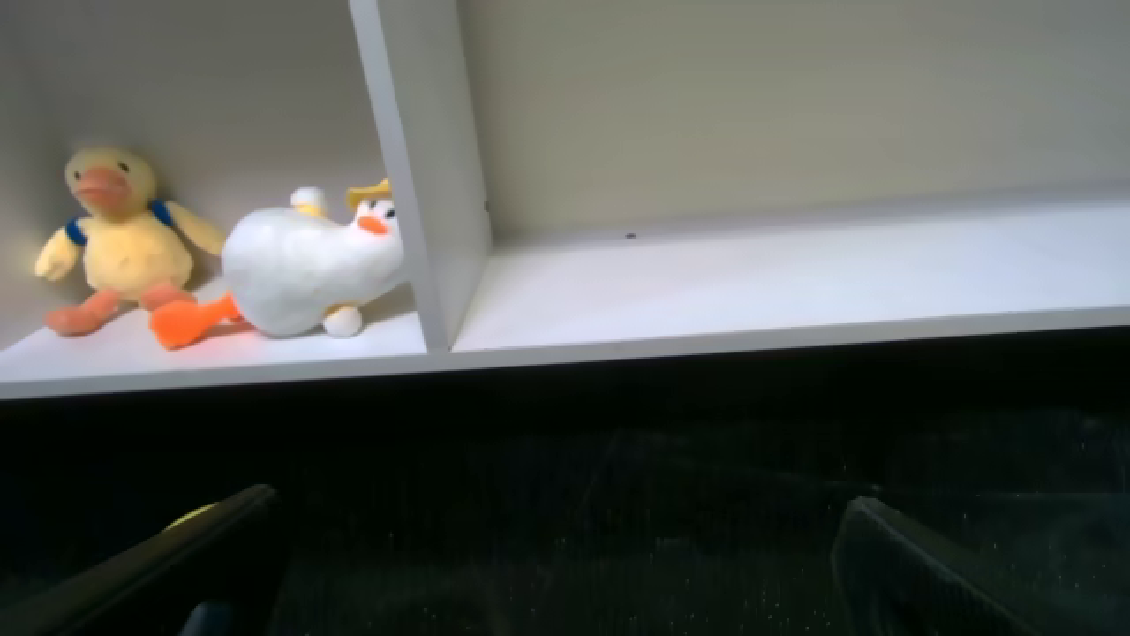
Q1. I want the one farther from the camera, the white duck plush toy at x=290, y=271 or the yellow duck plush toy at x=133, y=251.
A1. yellow duck plush toy

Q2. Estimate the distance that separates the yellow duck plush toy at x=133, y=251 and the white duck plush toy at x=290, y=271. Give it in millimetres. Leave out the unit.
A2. 162

